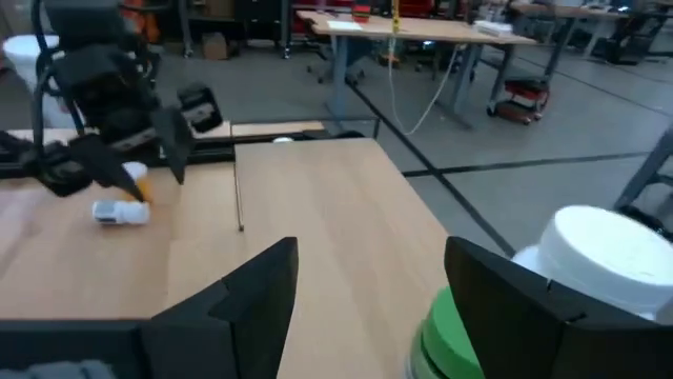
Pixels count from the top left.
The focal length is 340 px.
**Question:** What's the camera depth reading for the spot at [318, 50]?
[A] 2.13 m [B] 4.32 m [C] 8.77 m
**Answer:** [B] 4.32 m

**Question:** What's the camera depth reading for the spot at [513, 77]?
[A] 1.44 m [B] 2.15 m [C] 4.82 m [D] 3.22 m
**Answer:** [D] 3.22 m

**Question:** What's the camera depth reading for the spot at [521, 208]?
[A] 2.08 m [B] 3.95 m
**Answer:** [A] 2.08 m

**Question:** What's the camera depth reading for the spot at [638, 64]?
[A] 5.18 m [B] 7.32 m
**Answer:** [A] 5.18 m

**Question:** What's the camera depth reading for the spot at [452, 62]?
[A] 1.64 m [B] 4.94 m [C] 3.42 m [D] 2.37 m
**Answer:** [C] 3.42 m

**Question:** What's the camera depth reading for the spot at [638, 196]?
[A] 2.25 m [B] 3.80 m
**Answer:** [A] 2.25 m

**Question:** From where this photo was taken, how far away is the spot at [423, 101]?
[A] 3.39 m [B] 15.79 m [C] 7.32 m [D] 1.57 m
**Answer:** [A] 3.39 m

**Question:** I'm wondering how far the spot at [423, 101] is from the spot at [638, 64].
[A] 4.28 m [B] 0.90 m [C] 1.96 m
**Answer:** [A] 4.28 m

